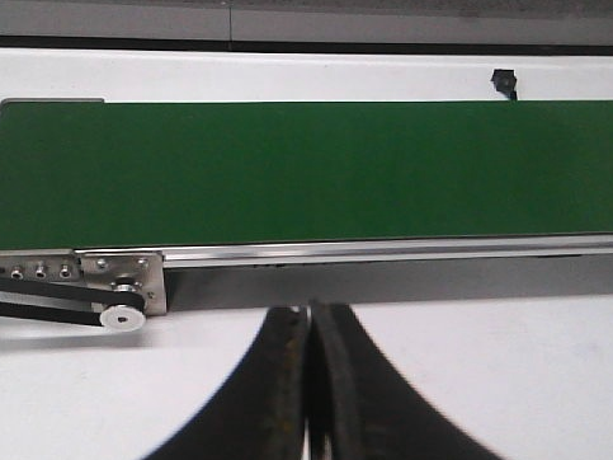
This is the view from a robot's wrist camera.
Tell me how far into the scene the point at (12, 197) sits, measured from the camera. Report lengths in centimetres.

Roughly 41.3 cm.

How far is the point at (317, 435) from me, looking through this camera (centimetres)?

Estimated at 10.9 cm.

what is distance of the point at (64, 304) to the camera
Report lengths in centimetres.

About 40.1 cm.

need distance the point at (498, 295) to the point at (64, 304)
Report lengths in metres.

That's roughly 0.308 m.

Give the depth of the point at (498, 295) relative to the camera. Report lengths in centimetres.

The point at (498, 295) sits about 47.5 cm away.

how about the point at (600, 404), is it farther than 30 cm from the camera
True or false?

true

